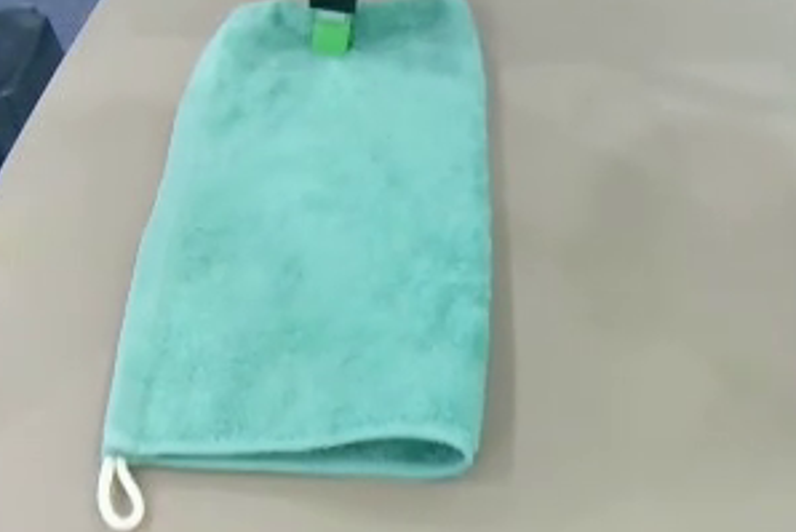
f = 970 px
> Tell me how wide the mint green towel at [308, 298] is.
17.8 centimetres.
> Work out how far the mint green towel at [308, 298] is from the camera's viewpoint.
45.8 centimetres.
